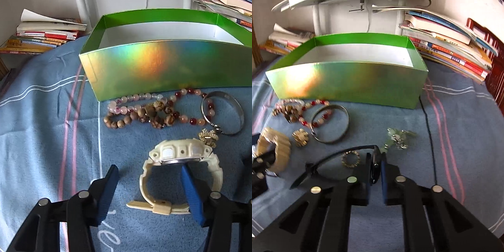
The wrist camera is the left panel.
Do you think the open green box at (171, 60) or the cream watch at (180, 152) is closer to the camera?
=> The cream watch is closer.
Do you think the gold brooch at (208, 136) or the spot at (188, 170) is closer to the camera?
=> The spot at (188, 170) is closer.
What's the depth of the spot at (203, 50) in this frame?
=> 0.120 m, roughly.
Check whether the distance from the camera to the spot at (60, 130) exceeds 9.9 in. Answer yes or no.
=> No.
